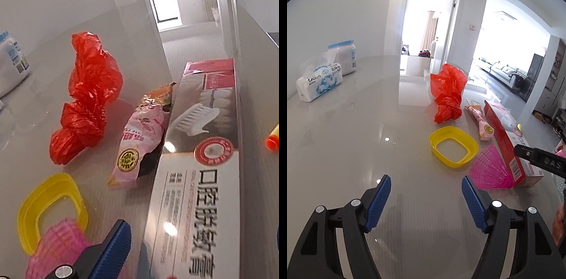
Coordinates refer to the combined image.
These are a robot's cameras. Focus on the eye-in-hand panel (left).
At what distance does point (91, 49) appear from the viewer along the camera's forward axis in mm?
238

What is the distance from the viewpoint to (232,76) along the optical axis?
0.200m

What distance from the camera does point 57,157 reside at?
23.6 centimetres

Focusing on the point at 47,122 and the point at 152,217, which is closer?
the point at 152,217

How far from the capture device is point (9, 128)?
417 millimetres

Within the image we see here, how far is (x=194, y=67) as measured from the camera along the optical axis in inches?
9.30

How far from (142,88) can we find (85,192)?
160 mm

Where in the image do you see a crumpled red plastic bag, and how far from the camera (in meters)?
[86, 97], 0.239 meters

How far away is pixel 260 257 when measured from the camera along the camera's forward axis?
0.119 meters

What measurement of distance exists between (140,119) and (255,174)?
113 mm

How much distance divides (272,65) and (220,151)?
0.195m

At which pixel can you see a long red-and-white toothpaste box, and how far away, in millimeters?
(199, 155), 147 millimeters

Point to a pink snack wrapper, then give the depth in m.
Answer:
[140, 140], 0.197 m

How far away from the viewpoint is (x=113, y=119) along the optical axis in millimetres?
284

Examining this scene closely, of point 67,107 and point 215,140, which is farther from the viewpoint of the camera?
point 67,107

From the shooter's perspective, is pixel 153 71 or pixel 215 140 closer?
pixel 215 140

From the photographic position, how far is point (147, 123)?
217 millimetres

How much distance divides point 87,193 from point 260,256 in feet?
0.509

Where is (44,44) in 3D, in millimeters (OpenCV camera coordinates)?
(-452, -426, 966)

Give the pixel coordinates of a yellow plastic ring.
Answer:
(51, 210)

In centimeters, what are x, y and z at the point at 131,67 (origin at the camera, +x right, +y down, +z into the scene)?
(-1.6, -11.7, 38.0)
